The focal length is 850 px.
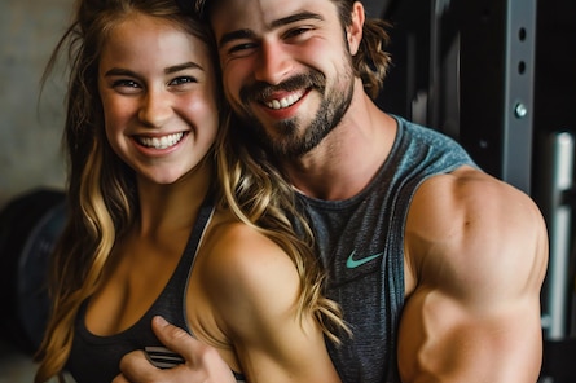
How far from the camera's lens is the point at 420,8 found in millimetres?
1823

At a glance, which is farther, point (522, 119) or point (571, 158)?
point (571, 158)

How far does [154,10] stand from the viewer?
1307mm

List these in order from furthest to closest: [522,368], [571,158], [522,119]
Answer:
1. [571,158]
2. [522,119]
3. [522,368]

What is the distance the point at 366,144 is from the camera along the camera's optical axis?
4.35 feet

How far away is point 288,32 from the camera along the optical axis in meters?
1.23

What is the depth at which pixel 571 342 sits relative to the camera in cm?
175

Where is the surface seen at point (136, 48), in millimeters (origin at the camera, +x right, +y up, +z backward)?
(-233, 221, -1293)

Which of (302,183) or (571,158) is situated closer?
(302,183)

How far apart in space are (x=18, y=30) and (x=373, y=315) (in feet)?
5.98

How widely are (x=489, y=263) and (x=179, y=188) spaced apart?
1.73ft

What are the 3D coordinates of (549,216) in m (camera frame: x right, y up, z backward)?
(0.61, -0.06, -2.03)

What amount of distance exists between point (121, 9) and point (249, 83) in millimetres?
260

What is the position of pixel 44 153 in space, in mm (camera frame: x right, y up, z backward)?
(-798, 125, -2744)

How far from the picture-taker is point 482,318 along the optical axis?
118 centimetres

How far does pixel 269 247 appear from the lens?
125 centimetres

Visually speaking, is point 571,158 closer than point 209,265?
No

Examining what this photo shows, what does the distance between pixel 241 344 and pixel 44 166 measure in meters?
1.67

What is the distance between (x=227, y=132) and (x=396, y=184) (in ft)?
0.92

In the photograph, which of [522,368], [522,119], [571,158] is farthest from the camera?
[571,158]

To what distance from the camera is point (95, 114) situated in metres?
1.45

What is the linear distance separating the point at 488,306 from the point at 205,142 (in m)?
0.50

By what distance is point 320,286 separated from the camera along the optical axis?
4.14 feet
